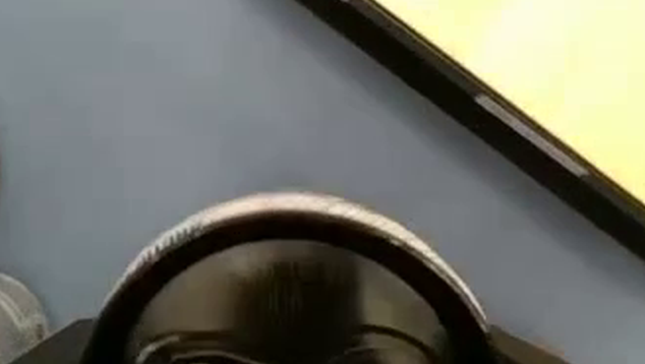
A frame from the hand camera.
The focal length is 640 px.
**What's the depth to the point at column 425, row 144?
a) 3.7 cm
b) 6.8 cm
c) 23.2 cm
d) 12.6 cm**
c)

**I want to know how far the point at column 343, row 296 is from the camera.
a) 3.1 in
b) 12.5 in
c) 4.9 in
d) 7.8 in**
a)

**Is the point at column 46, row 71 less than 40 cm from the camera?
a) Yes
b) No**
a)

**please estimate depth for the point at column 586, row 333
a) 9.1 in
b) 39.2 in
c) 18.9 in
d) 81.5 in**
a)

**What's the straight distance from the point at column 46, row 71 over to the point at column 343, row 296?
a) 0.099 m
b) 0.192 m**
b)

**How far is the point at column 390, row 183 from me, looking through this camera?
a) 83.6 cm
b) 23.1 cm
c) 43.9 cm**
b)

